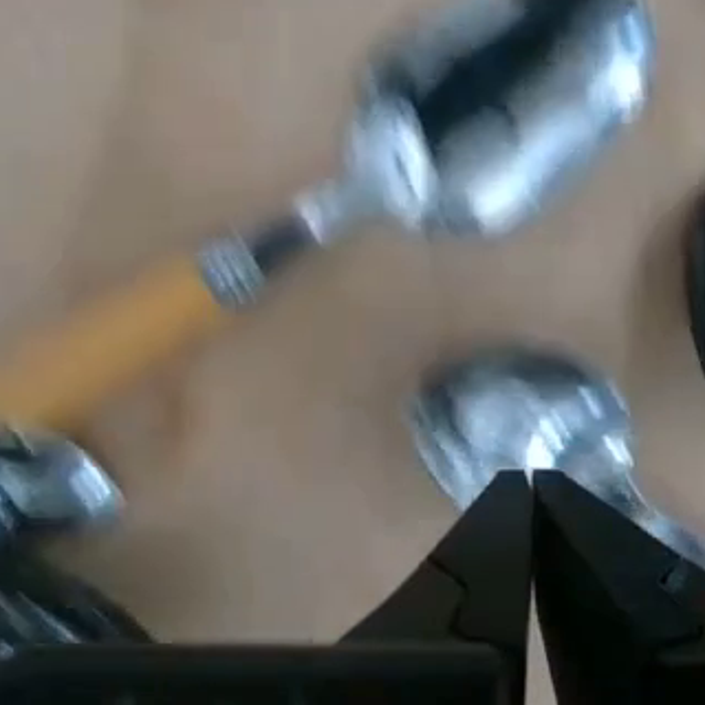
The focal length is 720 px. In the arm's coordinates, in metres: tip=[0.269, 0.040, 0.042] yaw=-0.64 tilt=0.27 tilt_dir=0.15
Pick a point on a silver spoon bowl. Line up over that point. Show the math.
Silver spoon bowl: pixel (507, 424)
Spot straight below the gripper: (482, 442)
Gap right in the image: about 0.005 m
Gap up in the image: about 0.004 m
Image right, in the arm's axes = (cos(yaw), sin(yaw)) = (cos(-0.64), sin(-0.64)) = (0.802, -0.597)
Image up, in the arm's axes = (-sin(yaw), cos(yaw)) = (0.597, 0.802)
Move = gap right * image right + gap up * image up = 0.005 * (0.802, -0.597) + 0.004 * (0.597, 0.802) = (0.006, 0.000) m
Target = tip + move = (0.269, 0.040) + (0.006, 0.000) = (0.275, 0.040) m
Length of the move = sqrt(0.006^2 + 0.000^2) = 0.006 m
Lined up to begin with (within 0.02 m)? 0.006 < 0.02, so yes
